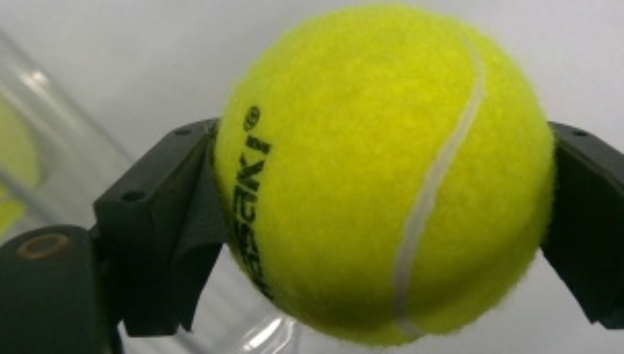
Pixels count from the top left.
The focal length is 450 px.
What distance is the point at [21, 270] from the camera at? Answer: ~2.6 inches.
What's the depth to the held tennis ball seen at [384, 171]? Answer: ~2.4 inches.
